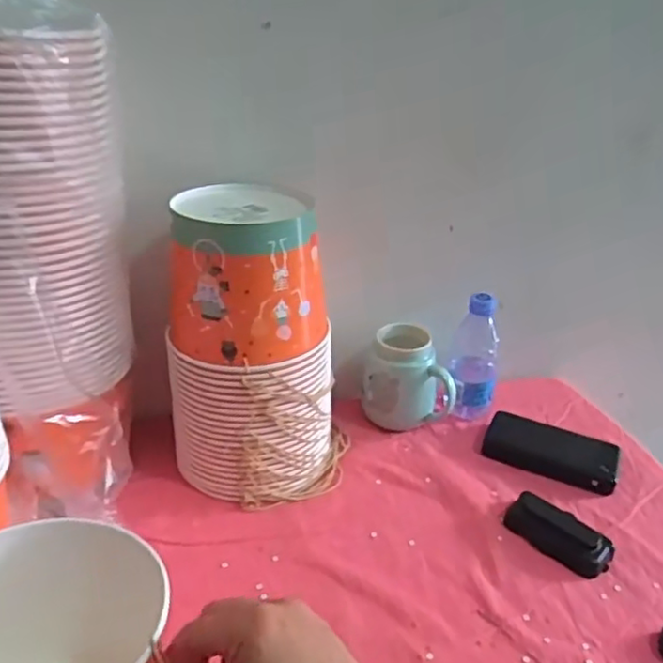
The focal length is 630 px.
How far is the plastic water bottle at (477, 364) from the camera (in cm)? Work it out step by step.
Edge pixels: (477, 293), (471, 420)
Real span ≈ 16.0 cm
Apparent span = sqrt((477 - 471)^2 + (420 - 293)^2) = 127 px
Depth = focal length * real span / apparent span = 630 * 16.0 / 127 = 79.4 cm
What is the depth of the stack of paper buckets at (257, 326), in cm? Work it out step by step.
Edge pixels: (228, 183), (267, 505)
Real span ≈ 32.2 cm
Apparent span = sqrt((267 - 228)^2 + (505 - 183)^2) = 324 px
Depth = focal length * real span / apparent span = 630 * 32.2 / 324 = 62.6 cm
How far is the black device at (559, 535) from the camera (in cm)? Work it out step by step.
Edge pixels: (508, 505), (608, 566)
Real span ≈ 11.9 cm
Apparent span = sqrt((608 - 508)^2 + (566 - 505)^2) = 117 px
Depth = focal length * real span / apparent span = 630 * 11.9 / 117 = 64.1 cm
